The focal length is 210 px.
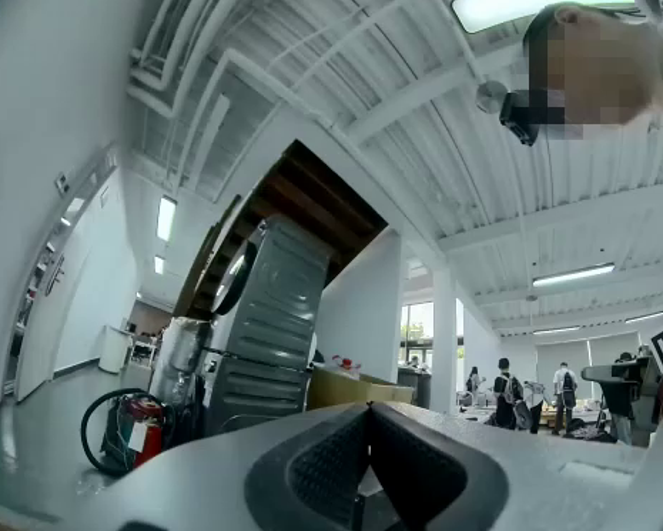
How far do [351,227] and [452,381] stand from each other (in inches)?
81.96

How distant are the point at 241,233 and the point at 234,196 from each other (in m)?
0.56

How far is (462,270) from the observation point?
2.95 m

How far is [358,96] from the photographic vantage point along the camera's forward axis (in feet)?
4.70

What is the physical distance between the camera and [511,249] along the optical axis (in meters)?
2.24

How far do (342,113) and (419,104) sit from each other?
64.7 cm

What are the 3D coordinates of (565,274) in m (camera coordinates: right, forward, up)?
(2.956, 1.796, -0.017)

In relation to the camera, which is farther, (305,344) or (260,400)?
(305,344)

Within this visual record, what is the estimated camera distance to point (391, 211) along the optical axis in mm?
2036

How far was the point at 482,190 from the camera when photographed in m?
1.75

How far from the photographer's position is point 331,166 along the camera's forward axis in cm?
175.7

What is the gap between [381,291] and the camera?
212.3 cm

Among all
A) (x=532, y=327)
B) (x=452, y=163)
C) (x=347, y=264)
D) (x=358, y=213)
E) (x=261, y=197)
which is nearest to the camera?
(x=452, y=163)

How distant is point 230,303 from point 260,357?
334 millimetres

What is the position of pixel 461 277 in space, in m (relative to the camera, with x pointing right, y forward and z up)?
(2.034, 3.007, -0.155)

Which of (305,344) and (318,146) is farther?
(318,146)

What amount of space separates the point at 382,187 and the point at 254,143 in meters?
1.14

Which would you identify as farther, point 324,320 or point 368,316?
point 324,320

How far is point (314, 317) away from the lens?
1319 mm

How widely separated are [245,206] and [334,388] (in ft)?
5.54

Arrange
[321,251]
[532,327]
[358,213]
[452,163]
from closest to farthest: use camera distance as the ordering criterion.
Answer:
[321,251]
[452,163]
[358,213]
[532,327]

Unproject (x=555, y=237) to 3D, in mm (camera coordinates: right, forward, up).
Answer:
(2690, 1803, 447)

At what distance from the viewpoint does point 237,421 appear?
86.5 centimetres
